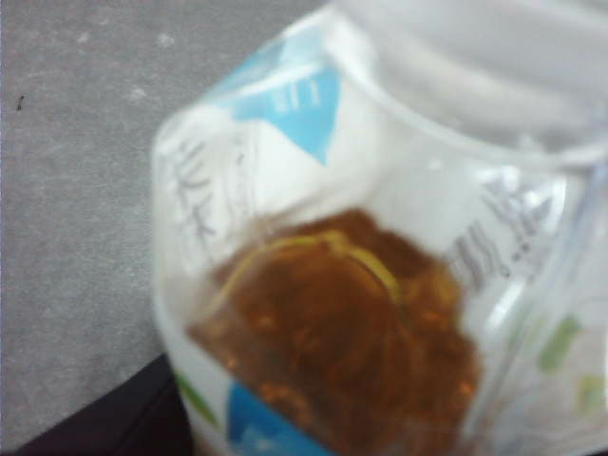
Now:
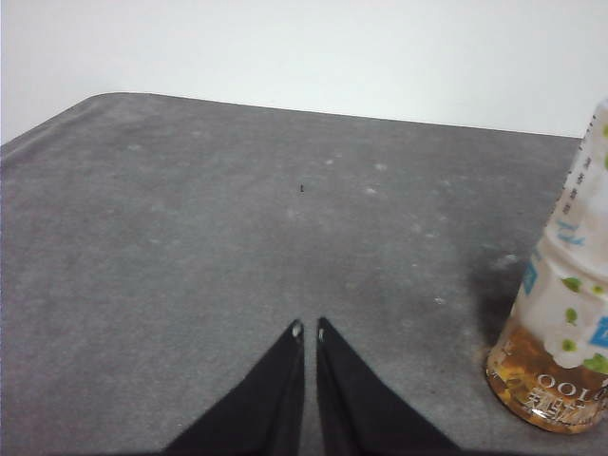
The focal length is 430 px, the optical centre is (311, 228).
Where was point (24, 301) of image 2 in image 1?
out of view
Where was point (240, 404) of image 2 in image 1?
on the gripper
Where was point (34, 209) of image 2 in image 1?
out of view
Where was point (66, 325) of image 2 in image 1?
out of view
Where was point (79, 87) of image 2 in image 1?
out of view
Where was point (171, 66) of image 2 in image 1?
out of view
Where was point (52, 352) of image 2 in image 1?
out of view
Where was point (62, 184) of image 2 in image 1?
out of view
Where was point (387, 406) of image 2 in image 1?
on the gripper
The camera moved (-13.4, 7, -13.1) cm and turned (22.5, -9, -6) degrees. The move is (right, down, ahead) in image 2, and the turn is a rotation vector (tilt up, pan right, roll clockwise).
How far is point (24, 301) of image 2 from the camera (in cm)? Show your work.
Match in image 1: out of view, so can't triangulate
Depth ≈ 29.5 cm
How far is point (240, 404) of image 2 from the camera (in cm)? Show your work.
Match in image 1: it moves with the camera, so can't triangulate
Depth ≈ 7.9 cm
